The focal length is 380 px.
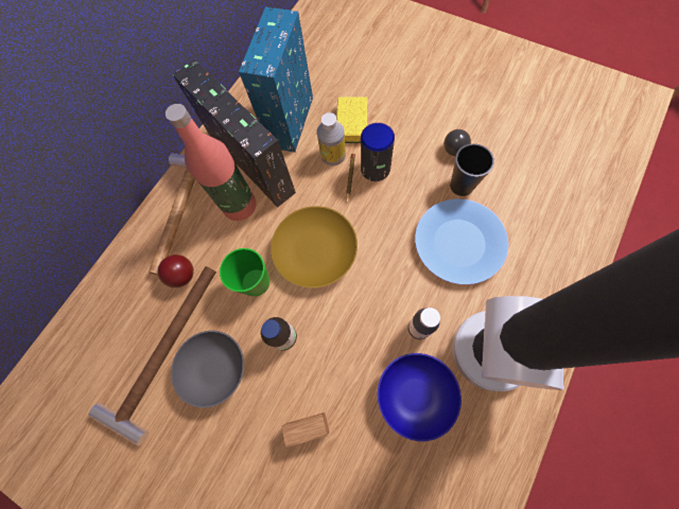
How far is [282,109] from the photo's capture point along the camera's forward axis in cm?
73.1

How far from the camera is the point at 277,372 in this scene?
71.3cm

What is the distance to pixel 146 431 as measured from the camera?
2.229 ft

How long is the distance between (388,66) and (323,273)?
0.55m

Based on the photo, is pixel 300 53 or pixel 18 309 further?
pixel 18 309

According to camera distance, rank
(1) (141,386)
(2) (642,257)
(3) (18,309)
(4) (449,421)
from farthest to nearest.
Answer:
(3) (18,309) → (1) (141,386) → (4) (449,421) → (2) (642,257)

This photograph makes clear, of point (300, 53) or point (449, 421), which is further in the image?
point (300, 53)

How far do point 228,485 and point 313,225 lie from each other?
1.647 ft

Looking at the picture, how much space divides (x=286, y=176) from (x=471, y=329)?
1.497ft

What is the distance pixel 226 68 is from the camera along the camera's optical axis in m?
1.05

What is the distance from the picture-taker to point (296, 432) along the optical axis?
0.63 meters

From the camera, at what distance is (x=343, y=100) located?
0.87m

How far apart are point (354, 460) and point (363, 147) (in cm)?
57.0

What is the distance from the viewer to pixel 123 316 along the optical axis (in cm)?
76.5

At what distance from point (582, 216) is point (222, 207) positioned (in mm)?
736

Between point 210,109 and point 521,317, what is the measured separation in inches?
23.89

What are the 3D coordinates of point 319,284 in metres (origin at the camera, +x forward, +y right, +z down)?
(0.736, -0.038, 0.059)

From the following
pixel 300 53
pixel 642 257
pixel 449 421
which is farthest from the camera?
pixel 300 53

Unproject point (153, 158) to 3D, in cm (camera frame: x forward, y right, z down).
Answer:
(96.6, -47.4, -24.5)

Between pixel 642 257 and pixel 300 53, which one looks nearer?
pixel 642 257

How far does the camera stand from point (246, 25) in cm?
104.9

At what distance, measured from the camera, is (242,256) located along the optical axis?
0.72m

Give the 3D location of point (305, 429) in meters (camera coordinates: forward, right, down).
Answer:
(0.630, -0.057, 0.292)
